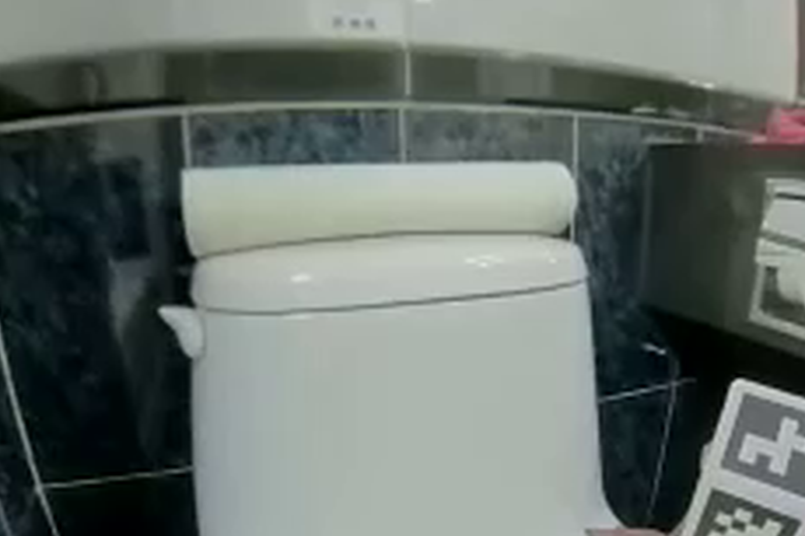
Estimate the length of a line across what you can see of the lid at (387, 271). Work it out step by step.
Real size ≈ 34.0 cm
Edges: (193, 285), (580, 259)
Size in the image = √((580 - 193)² + (285 - 259)²) = 388 px
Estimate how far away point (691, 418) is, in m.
0.83
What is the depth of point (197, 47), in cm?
47.3
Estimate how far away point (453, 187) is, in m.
0.53
